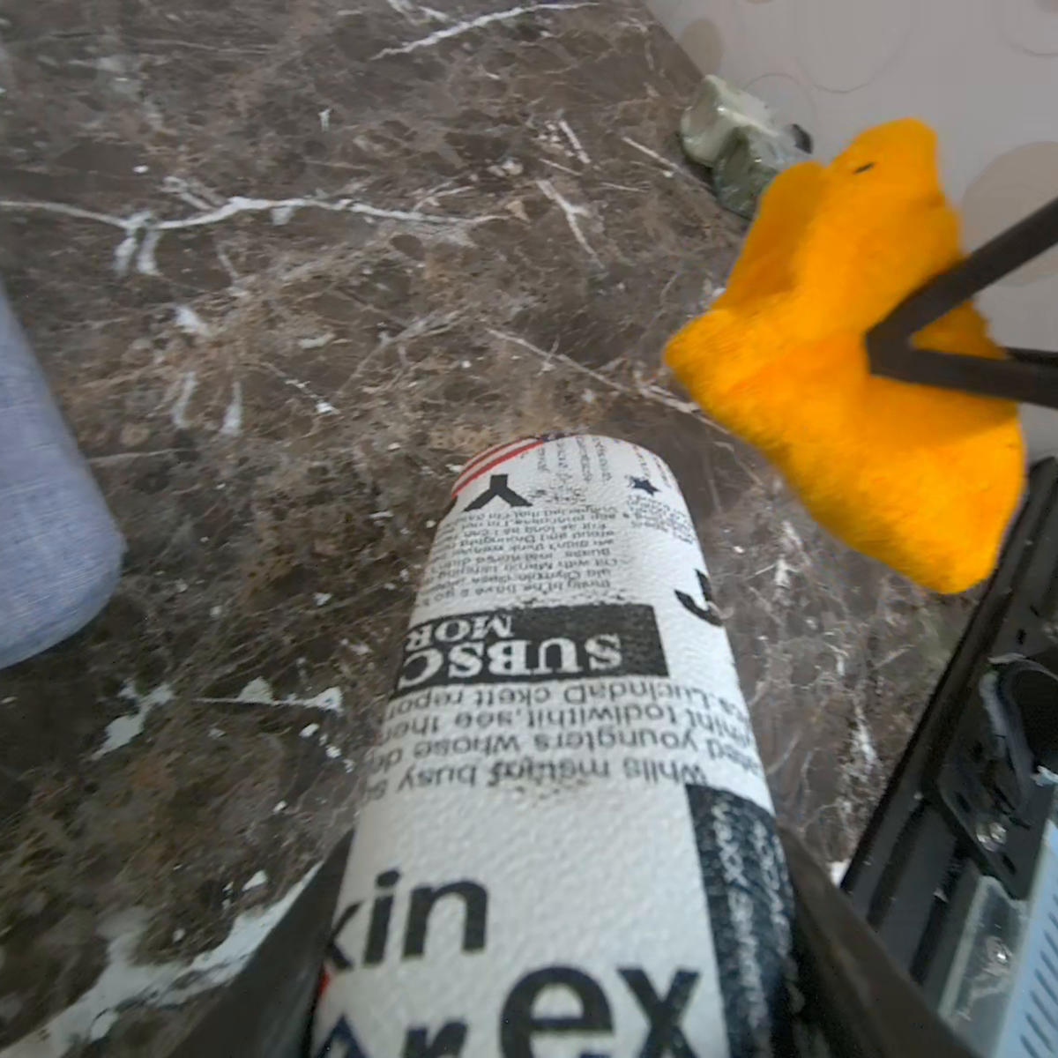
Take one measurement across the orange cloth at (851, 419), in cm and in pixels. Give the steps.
Real size: about 13.9 cm
Endpoints: (778, 176), (897, 569)
Apparent size = sqrt((897 - 778)^2 + (569 - 176)^2) = 411 px
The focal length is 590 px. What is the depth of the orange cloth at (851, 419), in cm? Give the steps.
Depth = focal length * real size / apparent size = 590 * 13.9 / 411 = 20.0 cm
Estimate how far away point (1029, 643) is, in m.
0.392
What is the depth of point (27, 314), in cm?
21.3
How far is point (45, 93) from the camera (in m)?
0.251
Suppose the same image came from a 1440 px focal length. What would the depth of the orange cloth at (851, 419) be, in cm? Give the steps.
Depth = focal length * real size / apparent size = 1440 * 13.9 / 411 = 48.7 cm
